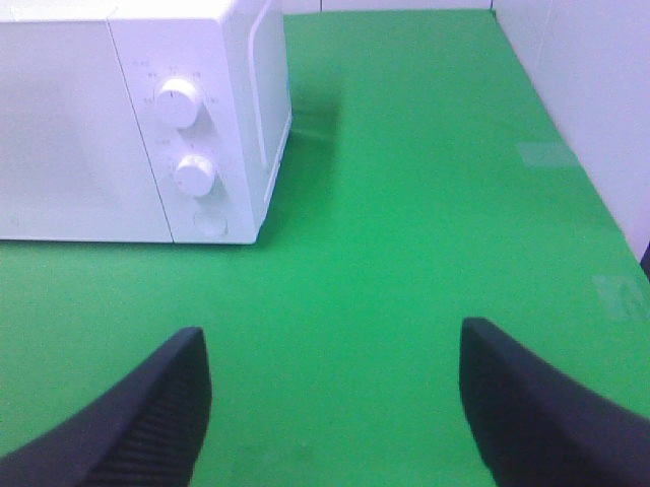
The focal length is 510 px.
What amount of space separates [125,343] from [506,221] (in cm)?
42.3

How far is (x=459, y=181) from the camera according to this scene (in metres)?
0.644

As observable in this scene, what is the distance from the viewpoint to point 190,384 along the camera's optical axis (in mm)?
103

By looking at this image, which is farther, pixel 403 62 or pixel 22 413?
pixel 403 62

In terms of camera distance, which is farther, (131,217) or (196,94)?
(131,217)

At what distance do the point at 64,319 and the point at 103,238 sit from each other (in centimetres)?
9.9

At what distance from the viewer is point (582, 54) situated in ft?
2.169

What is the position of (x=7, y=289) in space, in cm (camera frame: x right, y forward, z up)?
(-32.7, 52.7, -6.7)

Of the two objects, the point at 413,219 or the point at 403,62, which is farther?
the point at 403,62

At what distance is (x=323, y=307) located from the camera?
49.5cm

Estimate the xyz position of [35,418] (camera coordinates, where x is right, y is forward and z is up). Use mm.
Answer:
(-237, 419, -159)

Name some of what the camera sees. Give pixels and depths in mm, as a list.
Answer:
- white wall (599, 91): 619 mm
- microwave (133, 122): 462 mm

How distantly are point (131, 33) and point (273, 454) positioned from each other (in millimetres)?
347

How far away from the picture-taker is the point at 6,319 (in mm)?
498

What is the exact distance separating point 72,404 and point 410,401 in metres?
0.280

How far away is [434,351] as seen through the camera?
1.493 feet

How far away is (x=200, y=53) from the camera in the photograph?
1.367 ft

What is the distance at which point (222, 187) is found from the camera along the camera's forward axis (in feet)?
1.648
